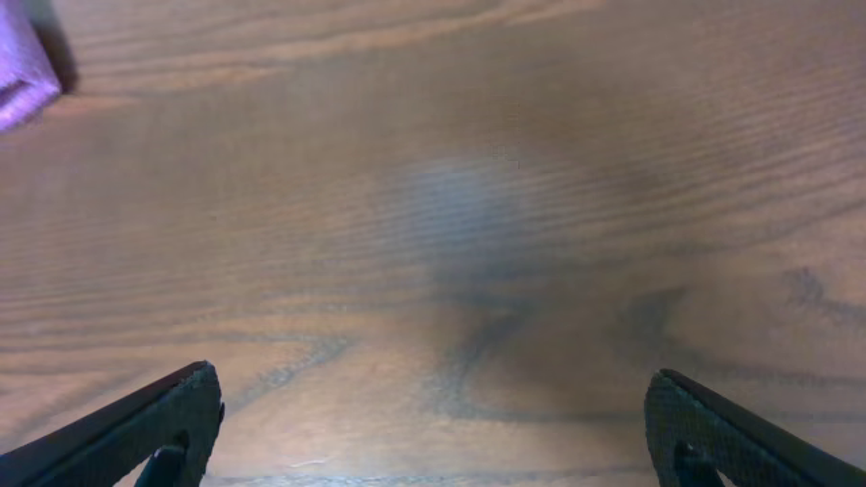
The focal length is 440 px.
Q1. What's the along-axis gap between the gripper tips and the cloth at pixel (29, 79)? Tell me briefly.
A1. Looks like 9.2 in.

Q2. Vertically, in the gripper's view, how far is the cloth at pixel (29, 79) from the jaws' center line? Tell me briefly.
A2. 1.9 in up.

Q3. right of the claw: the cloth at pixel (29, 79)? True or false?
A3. false

